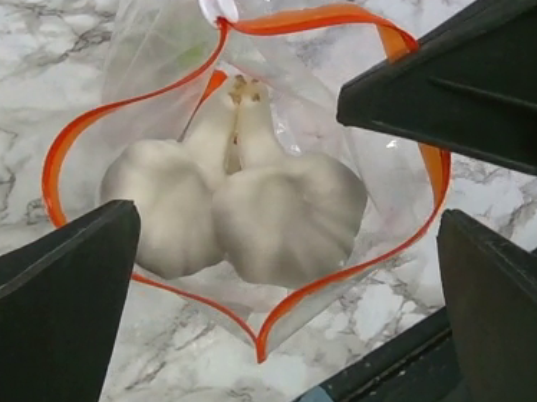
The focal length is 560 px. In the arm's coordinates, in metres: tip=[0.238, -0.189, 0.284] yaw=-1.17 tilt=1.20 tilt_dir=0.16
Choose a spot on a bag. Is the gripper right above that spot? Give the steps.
Bag: at (269, 30)
Going straight down, the gripper lands at: (81, 269)
Error right in the image ≈ 0.017 m
Error up in the image ≈ 0.078 m
Image right, in the arm's axes = (cos(yaw), sin(yaw)) = (cos(-1.17), sin(-1.17)) = (0.390, -0.921)
Image up, in the arm's axes = (-sin(yaw), cos(yaw)) = (0.921, 0.390)
Move = error right * image right + error up * image up = 0.017 * (0.390, -0.921) + 0.078 * (0.921, 0.390) = (0.078, 0.015) m
New position = tip + move = (0.238, -0.189) + (0.078, 0.015) = (0.316, -0.174) m
Length of the move = sqrt(0.078^2 + 0.015^2) = 0.079 m
Lined up (within 0.02 m)? 0.079 >= 0.02, so no
